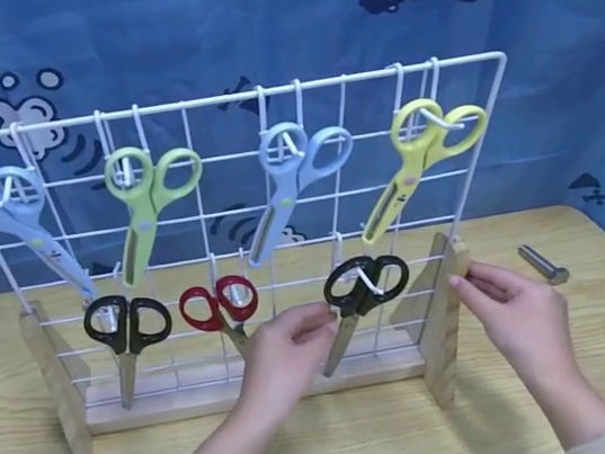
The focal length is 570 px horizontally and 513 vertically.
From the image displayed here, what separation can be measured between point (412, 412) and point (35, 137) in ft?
1.560

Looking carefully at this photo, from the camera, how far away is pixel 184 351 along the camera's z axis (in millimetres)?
637

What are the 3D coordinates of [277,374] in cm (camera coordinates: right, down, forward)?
(-1.9, 12.2, 42.7)

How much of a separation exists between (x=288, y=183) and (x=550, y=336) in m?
0.226

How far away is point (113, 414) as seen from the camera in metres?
0.534

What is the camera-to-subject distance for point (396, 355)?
59.4cm

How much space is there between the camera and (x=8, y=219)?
1.113 feet

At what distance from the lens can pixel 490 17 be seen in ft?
1.949

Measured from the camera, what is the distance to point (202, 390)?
1.814ft

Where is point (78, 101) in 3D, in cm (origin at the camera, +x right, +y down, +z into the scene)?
(-21.8, -13.7, 52.7)

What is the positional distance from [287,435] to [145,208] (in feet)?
1.047

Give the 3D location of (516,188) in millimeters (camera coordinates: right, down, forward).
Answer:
(264, -55, 776)

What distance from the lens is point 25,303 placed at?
0.417 metres

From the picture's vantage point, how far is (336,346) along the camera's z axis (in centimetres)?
54.1

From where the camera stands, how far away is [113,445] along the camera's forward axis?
535 mm
